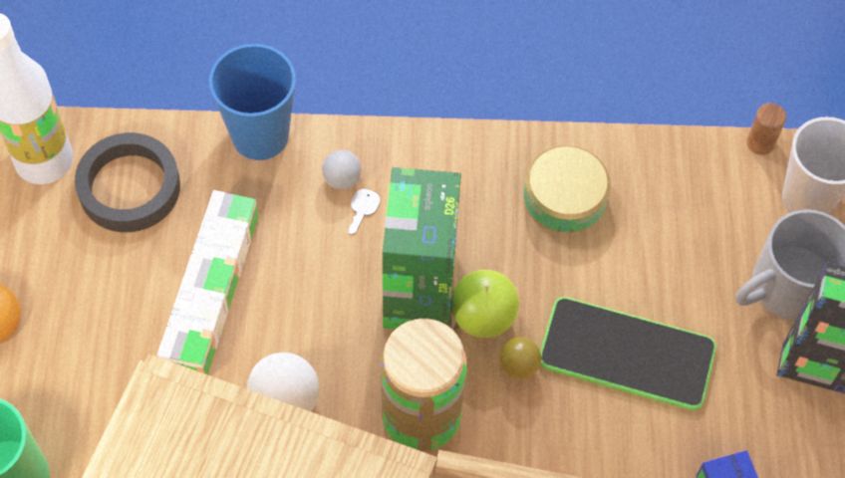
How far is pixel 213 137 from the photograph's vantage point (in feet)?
5.30

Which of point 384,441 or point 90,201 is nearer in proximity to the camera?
point 384,441

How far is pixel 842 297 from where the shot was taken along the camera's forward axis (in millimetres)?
1348

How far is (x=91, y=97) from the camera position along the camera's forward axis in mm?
2465

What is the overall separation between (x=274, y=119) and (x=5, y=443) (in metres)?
0.40

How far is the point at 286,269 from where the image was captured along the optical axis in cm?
154.8

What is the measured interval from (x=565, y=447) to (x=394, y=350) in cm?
21.9

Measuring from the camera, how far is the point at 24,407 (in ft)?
4.84

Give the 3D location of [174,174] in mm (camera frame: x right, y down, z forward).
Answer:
(-248, -64, 1568)

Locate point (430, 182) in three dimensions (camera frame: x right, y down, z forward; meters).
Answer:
(0.008, -0.051, 1.410)

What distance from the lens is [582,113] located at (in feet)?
8.10

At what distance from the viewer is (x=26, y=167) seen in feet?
5.12

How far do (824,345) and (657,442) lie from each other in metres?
0.18

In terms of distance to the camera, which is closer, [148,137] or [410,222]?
[410,222]

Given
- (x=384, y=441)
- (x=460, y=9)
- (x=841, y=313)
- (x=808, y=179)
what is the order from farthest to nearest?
1. (x=460, y=9)
2. (x=808, y=179)
3. (x=841, y=313)
4. (x=384, y=441)

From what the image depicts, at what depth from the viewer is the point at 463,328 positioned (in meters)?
1.49

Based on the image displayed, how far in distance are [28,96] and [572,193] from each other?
532 millimetres

